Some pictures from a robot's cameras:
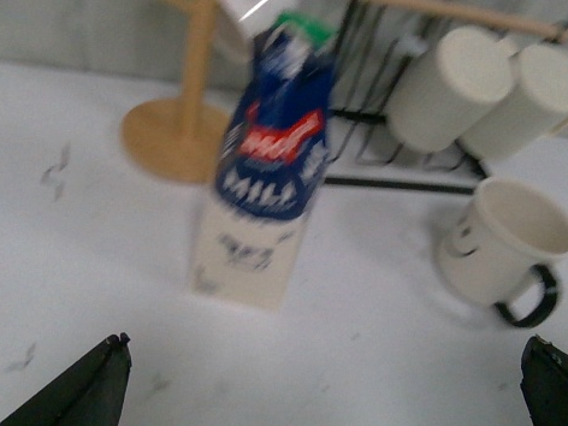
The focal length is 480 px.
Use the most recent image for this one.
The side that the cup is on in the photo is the right.
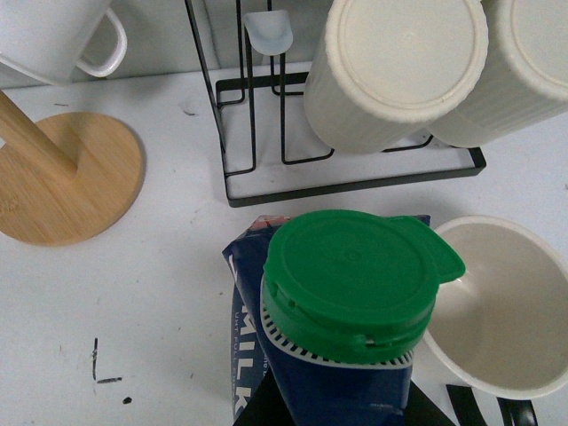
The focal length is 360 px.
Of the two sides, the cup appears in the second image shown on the right.
